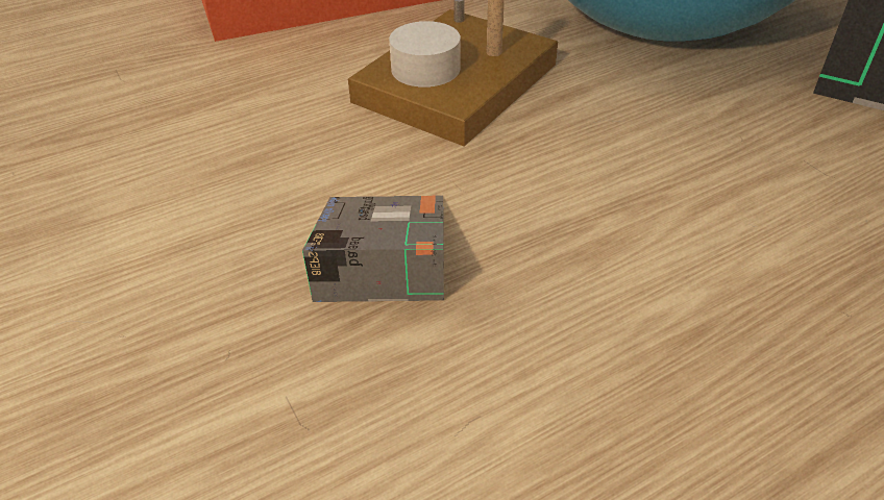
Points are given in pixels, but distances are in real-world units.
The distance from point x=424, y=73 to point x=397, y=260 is 0.110 metres.
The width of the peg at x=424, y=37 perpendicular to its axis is 0.030 metres.
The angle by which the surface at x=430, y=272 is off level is 90°.
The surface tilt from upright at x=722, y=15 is 32°.
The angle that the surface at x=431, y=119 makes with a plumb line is 0°.
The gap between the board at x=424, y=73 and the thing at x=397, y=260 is 0.032 metres.
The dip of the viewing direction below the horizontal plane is 44°.
